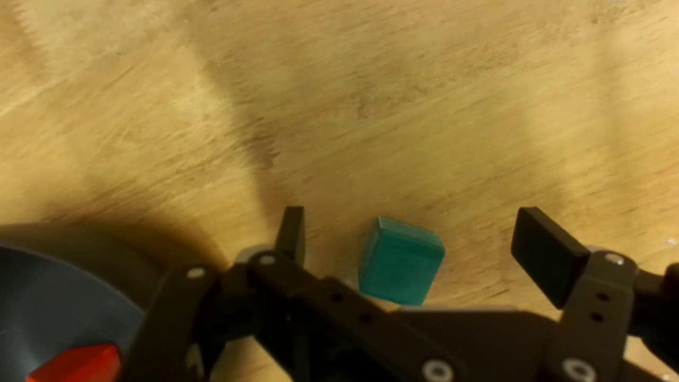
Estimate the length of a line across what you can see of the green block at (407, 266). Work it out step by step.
Actual size ≈ 3.6 cm
Edge pixels: (364, 252), (435, 275)
Size in the image = sqrt((435 - 364)^2 + (275 - 252)^2) = 75 px
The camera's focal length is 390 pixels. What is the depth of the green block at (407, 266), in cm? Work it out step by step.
Distance = focal length * actual size / size in the image = 390 * 3.6 / 75 = 18.7 cm
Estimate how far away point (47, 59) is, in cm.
18.9
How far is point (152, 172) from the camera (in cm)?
20.1
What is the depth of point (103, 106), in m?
0.194
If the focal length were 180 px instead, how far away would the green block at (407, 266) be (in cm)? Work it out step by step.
Distance = focal length * actual size / size in the image = 180 * 3.6 / 75 = 8.6 cm
